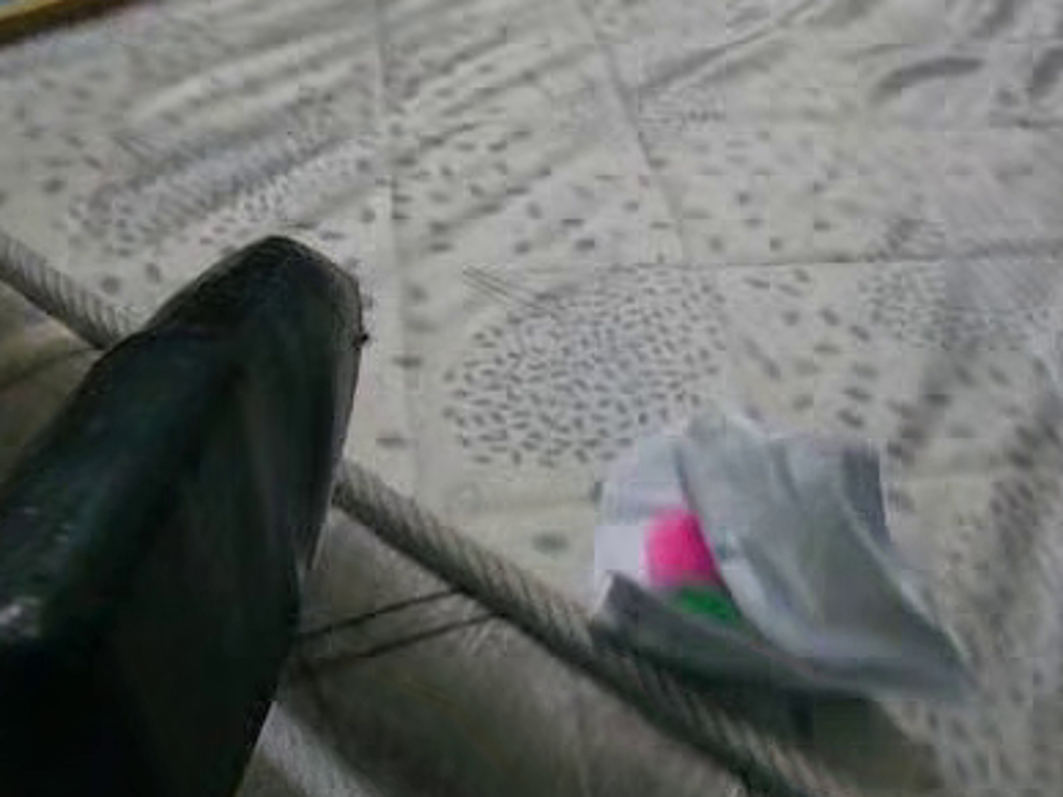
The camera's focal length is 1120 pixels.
**Can you estimate how wide the crumpled wrapper @ (x=773, y=554) actually is in centimeters? Round it.**
5 cm

**the depth at the crumpled wrapper @ (x=773, y=554) in centimeters? Round it.**
25 cm

